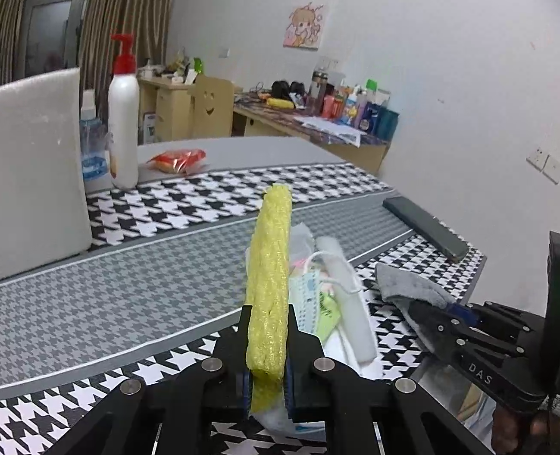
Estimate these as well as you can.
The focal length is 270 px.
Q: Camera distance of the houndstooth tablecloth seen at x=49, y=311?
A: 0.137 m
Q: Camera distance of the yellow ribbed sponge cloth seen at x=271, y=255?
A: 0.103 m
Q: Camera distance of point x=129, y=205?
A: 0.272 m
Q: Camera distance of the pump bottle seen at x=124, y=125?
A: 0.254 m
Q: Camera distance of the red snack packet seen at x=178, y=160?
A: 0.352 m
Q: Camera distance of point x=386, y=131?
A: 1.084 m
